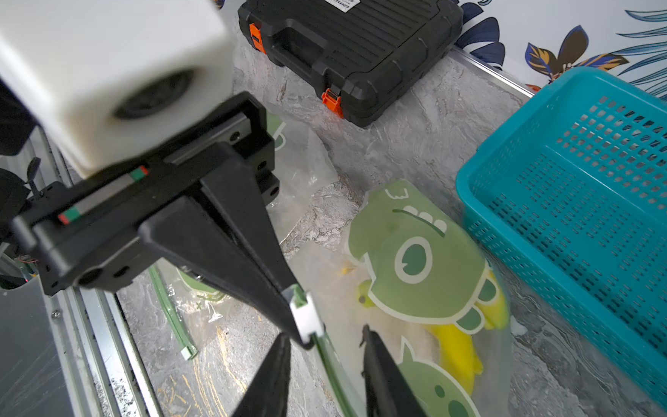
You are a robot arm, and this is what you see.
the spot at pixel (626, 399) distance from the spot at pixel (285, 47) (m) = 0.695
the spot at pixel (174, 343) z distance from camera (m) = 0.347
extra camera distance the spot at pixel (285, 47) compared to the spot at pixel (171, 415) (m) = 0.195
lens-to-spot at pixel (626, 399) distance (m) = 0.298
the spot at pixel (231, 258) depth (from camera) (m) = 0.101
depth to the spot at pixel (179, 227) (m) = 0.095
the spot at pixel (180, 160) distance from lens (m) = 0.106
